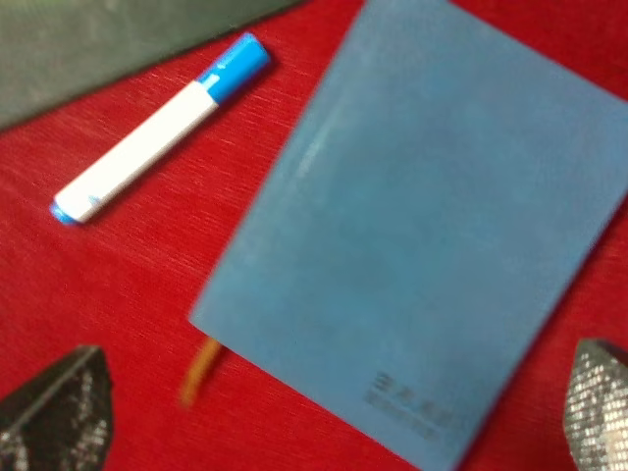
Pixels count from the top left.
What's the distance to the pen at pixel <158, 132> from the camera position? [inches] -> 12 inches
How long is the pen at pixel <158, 132> from one end to the other? [inches] -> 6 inches
Does the pen at pixel <158, 132> fit in 0.33 inches of space side to side? -> no
